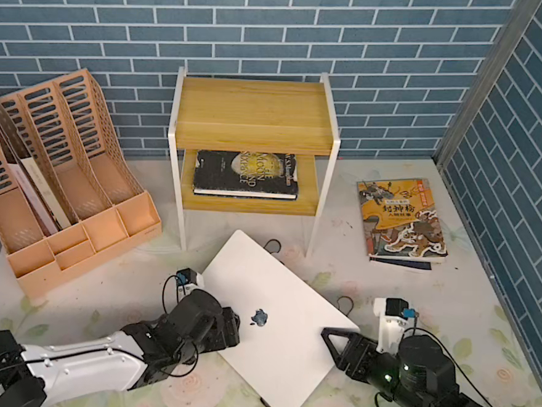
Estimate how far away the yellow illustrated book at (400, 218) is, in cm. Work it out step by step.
True size ≈ 17.2 cm
Edges: (363, 222), (437, 214)
Size in pixels = √((437 - 363)² + (222 - 214)²) = 74 px
Focal length ≈ 450 px
Distance = focal length · true size / size in pixels = 450 · 17.2 / 74 = 104.6 cm
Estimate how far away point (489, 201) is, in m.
1.079
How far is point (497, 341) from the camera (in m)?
0.924
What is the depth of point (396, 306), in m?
0.731
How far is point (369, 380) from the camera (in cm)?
71.2
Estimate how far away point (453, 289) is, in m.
0.996
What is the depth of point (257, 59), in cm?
103.3
